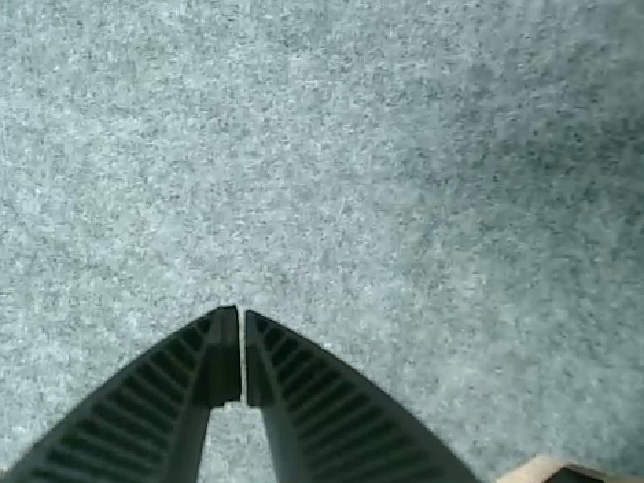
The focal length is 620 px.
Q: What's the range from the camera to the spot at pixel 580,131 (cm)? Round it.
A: Depth: 20 centimeters.
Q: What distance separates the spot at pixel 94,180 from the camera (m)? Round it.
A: Looks like 0.23 meters.
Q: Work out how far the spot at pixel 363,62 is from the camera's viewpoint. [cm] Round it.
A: Approximately 21 centimeters.
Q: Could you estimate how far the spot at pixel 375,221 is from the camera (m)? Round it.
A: It's roughly 0.21 meters from the lens.
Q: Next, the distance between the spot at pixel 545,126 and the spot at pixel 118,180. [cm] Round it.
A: 15 centimeters
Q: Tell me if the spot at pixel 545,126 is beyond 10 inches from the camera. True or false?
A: false
